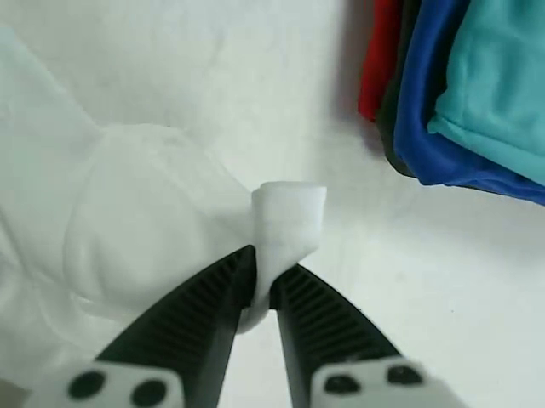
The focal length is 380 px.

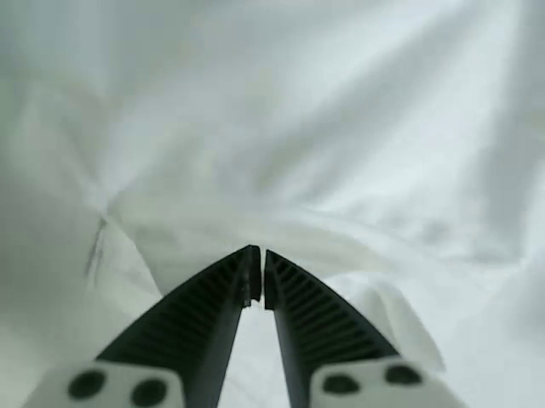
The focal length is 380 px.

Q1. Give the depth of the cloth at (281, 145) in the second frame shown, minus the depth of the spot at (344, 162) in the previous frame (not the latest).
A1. -75 millimetres

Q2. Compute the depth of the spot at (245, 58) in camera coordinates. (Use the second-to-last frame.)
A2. roughly 203 millimetres

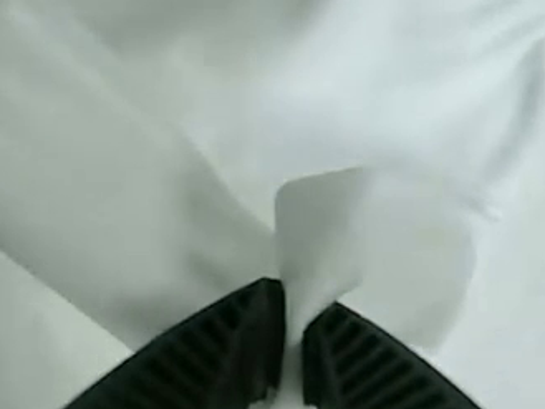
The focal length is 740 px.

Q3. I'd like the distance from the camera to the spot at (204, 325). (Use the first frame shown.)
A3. roughly 82 millimetres

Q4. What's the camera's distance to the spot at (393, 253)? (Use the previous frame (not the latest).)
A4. roughly 155 millimetres

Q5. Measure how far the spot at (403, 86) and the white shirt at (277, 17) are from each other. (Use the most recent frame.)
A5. roughly 36 millimetres

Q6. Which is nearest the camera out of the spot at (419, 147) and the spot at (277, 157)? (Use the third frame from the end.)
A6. the spot at (419, 147)

